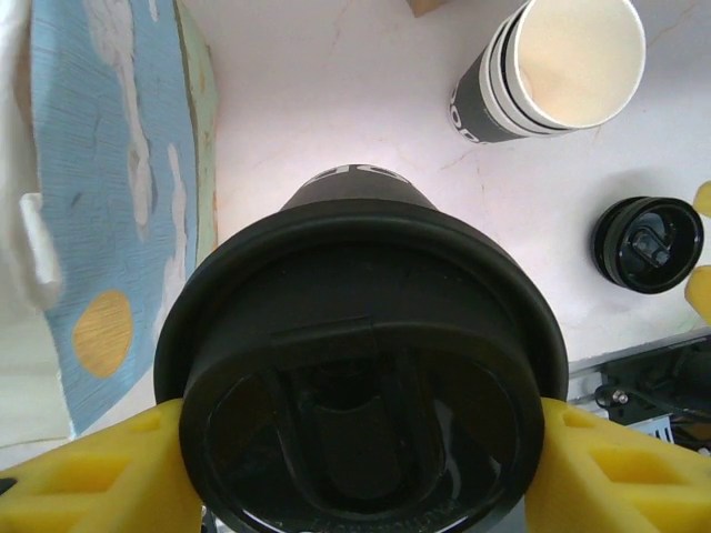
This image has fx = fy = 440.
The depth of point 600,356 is 45.4 cm.
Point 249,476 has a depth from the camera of 8.2 cm.
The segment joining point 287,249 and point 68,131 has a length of 9.4 cm.
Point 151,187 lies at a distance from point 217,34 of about 24.6 cm.
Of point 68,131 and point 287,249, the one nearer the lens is point 287,249.
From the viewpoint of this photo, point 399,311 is 6.8 cm away.
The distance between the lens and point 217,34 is 36.3 cm.
